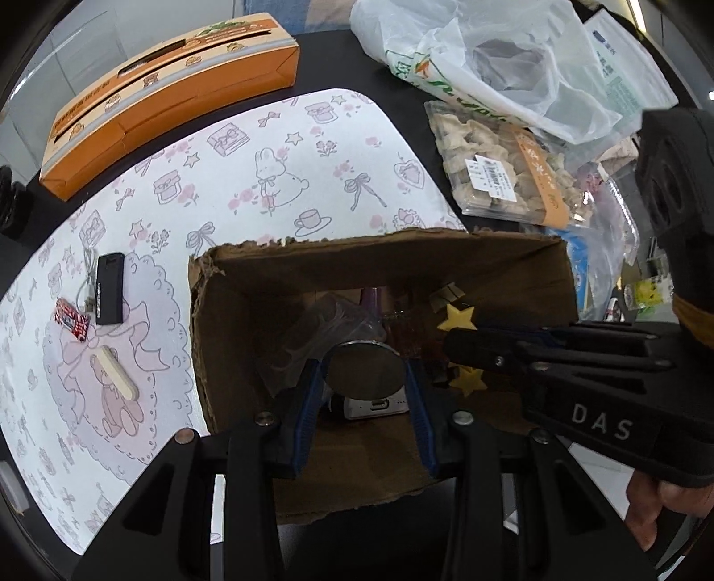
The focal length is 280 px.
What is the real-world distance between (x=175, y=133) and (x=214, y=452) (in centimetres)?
31.6

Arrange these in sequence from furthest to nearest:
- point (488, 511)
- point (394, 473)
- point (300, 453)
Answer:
point (394, 473) → point (300, 453) → point (488, 511)

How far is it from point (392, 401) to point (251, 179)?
223 mm

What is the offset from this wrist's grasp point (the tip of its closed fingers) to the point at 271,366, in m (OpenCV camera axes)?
(-0.068, 0.018, 0.062)

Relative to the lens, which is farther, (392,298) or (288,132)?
(288,132)

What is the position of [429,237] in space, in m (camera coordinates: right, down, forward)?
(0.027, -0.024, 0.108)

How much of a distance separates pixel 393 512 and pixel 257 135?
1.303ft

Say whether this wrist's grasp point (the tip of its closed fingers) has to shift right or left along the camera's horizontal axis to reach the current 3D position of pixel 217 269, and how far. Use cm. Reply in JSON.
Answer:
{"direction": "left", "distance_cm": 5.3}

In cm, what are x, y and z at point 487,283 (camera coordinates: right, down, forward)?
(10.1, -0.9, 20.4)

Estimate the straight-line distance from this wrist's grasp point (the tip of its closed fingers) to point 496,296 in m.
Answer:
0.128

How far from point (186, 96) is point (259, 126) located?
0.095 m

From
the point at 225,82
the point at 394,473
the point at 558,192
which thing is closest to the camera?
the point at 394,473

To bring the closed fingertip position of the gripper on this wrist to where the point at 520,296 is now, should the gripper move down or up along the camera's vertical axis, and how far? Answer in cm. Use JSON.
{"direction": "up", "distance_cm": 3.4}

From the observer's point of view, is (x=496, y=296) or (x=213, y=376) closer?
(x=213, y=376)

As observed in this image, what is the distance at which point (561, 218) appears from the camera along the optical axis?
25.6cm

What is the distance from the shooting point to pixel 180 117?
0.668 feet

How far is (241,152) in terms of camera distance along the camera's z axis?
0.744 feet

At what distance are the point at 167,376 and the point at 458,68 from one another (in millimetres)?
418

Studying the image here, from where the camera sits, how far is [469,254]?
0.472 feet

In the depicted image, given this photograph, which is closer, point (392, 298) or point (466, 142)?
point (392, 298)

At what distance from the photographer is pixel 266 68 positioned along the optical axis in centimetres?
20.8

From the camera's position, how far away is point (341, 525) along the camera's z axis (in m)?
0.189

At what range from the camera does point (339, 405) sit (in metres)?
0.172

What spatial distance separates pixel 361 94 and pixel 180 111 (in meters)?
0.217

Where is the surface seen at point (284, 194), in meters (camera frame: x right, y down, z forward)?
(-0.071, -0.091, 0.230)

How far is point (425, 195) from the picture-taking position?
0.265m

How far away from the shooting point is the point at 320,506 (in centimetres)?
8.0
